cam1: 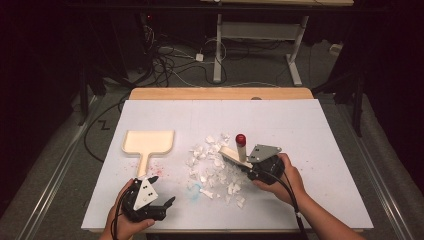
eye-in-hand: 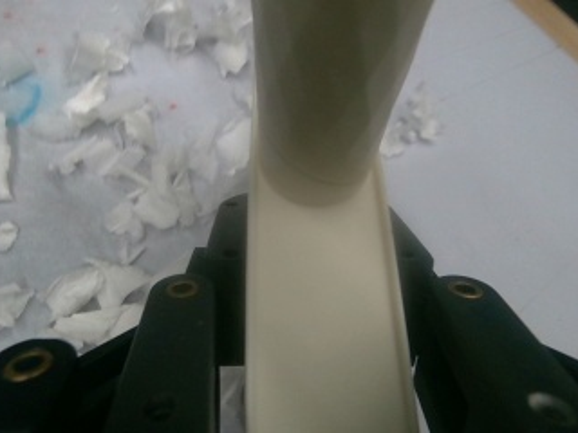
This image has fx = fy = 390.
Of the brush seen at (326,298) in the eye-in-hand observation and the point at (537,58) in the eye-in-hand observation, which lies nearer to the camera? The brush seen at (326,298) in the eye-in-hand observation.
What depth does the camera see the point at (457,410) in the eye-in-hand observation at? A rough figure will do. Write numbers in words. Six centimetres.
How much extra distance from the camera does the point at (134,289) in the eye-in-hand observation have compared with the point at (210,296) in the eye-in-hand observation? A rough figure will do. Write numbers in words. Eight centimetres.
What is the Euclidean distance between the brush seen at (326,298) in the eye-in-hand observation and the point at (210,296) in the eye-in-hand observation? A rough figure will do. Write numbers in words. Two centimetres.
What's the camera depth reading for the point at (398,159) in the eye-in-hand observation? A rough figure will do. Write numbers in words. Twenty-two centimetres.
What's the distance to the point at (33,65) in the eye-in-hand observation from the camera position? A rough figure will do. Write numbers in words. Nineteen centimetres.
